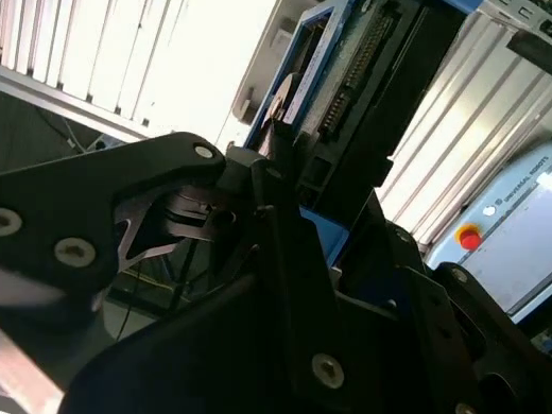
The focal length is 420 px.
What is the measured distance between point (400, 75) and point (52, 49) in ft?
1.83

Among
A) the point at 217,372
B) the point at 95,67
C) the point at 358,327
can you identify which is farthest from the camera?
the point at 95,67

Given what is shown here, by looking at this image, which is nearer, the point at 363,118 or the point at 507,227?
the point at 363,118

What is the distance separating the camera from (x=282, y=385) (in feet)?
0.21

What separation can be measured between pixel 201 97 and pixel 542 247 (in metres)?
0.56

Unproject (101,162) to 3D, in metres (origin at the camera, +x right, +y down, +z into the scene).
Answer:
(-0.037, -0.009, 0.089)

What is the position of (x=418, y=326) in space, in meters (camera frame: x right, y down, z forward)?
(0.029, 0.024, 0.084)

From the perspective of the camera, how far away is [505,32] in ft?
1.62

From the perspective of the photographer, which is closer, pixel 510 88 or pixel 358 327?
pixel 358 327

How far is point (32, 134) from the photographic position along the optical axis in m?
1.54

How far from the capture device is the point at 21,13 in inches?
20.24

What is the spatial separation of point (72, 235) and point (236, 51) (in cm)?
49.8

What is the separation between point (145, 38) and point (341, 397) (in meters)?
0.55

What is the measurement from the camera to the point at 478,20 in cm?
48.7

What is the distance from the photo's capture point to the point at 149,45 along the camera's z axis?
0.53 metres

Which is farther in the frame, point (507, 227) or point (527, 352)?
point (507, 227)

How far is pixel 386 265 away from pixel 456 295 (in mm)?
22

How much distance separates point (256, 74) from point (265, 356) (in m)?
0.50

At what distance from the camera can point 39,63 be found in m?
0.55

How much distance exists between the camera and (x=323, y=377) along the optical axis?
65 mm

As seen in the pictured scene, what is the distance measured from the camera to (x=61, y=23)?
519mm

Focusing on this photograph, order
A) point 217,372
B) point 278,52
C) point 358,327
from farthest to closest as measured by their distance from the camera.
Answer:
point 278,52 → point 358,327 → point 217,372

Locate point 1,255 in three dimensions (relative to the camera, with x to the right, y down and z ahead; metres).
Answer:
(-0.041, 0.007, 0.063)
